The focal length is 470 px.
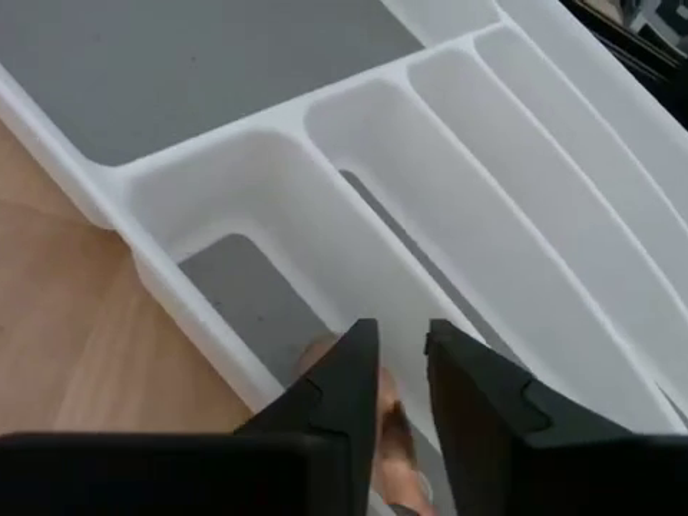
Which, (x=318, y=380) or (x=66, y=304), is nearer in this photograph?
(x=318, y=380)

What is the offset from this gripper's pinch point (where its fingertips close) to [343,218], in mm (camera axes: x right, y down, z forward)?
(-15, -32, 31)

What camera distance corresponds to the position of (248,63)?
20.7 cm

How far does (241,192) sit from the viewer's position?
0.15 m

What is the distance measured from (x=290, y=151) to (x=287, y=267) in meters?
0.04

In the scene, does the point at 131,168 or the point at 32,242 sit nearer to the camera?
the point at 131,168

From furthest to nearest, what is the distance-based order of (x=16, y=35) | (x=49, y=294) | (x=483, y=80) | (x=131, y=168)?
(x=483, y=80) → (x=16, y=35) → (x=49, y=294) → (x=131, y=168)

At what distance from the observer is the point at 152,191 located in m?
0.12

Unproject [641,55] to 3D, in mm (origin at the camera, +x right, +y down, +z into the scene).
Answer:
(267, -182, 403)

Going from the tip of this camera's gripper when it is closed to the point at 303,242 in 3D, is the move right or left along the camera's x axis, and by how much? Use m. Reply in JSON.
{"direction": "left", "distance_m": 0.028}

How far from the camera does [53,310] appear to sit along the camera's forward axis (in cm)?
13.2

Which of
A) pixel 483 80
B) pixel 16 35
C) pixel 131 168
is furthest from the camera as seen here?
pixel 483 80

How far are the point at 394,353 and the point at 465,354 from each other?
2.68 inches

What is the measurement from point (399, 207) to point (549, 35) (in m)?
0.17

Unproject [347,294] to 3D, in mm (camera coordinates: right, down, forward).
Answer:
(1, 12, 151)

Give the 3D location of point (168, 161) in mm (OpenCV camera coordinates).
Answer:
(-43, -24, 117)

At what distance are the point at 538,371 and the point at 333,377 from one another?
0.15 metres

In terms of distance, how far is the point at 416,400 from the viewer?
0.500 ft

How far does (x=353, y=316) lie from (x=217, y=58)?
5.04 inches

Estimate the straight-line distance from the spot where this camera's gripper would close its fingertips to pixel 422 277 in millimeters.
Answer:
32

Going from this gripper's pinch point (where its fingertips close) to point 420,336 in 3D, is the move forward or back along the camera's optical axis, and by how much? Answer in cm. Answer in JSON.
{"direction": "forward", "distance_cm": 3.3}

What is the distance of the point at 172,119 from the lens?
17.5cm

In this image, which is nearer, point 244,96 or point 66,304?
point 66,304

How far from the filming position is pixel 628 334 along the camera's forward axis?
0.23 m

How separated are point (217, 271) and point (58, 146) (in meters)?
0.06

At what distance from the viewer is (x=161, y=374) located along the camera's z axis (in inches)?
5.33

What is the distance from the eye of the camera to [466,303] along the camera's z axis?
0.629ft
